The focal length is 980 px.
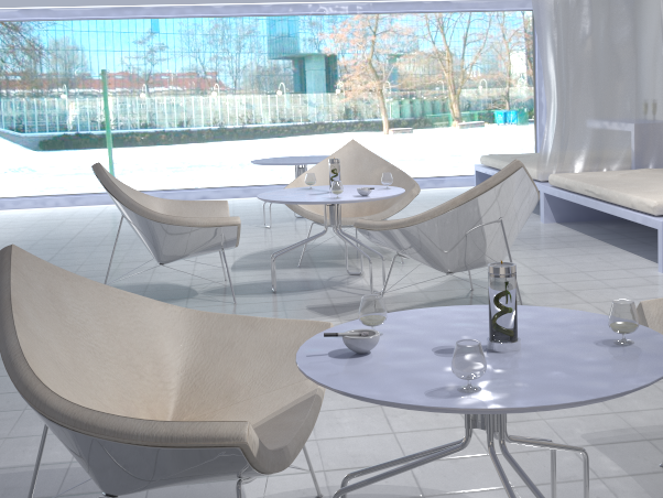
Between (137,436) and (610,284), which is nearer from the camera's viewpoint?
(137,436)

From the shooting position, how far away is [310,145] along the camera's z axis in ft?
39.2

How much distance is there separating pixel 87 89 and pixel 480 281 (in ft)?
24.4

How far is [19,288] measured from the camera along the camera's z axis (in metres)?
2.35

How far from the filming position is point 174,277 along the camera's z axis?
604 centimetres

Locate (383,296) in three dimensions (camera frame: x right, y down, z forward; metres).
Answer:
(0.28, 0.25, 5.21)

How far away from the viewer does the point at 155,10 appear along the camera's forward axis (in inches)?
391

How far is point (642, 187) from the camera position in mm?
6208

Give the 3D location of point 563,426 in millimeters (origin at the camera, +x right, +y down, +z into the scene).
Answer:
(749, 573, 3153)

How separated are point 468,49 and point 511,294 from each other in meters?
10.3

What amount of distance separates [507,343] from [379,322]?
0.32m

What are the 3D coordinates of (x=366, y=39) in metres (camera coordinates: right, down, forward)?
(0.42, -2.57, 11.81)

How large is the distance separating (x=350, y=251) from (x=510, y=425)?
11.7 feet

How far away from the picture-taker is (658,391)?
345cm

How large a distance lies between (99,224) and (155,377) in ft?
20.5

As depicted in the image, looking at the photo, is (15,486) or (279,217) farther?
(279,217)

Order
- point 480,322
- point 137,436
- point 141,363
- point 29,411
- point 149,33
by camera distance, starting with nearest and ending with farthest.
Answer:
point 137,436, point 480,322, point 141,363, point 29,411, point 149,33

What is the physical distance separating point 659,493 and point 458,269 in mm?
2141

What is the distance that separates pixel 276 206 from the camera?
30.9 ft

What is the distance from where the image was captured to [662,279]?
5.32m

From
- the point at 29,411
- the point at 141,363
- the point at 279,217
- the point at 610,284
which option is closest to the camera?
the point at 141,363

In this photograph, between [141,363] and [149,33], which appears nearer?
[141,363]

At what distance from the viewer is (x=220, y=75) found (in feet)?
38.4
